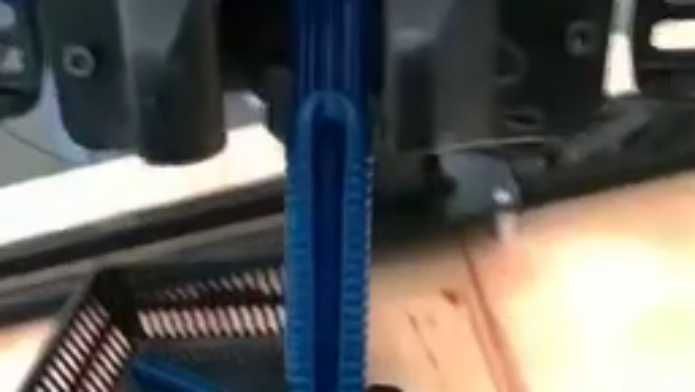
What's the depth of the spot at (x=174, y=317) in this frame? Measure in mm. Just the number.
489
Could you check if the spot at (x=377, y=52) is closer to the camera than 210 millimetres? (Y/N)
Y
Quick one: depth of the spot at (x=141, y=266)? Measure in mm. Just the number.
485
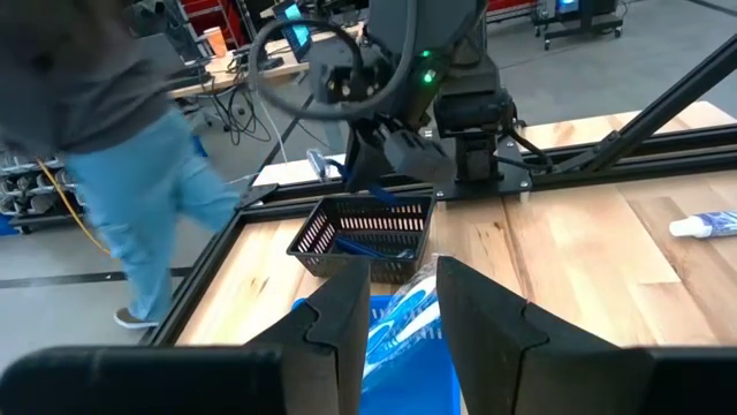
What's the depth of the spot at (x=587, y=158) in this frame? Measure in mm. Just the number.
465
Could you check if the spot at (x=683, y=334) is closer to the camera than 700 millimetres? (Y/N)
Y
Quick one: depth of the spot at (x=445, y=75)? Measure in mm. Just the number.
305
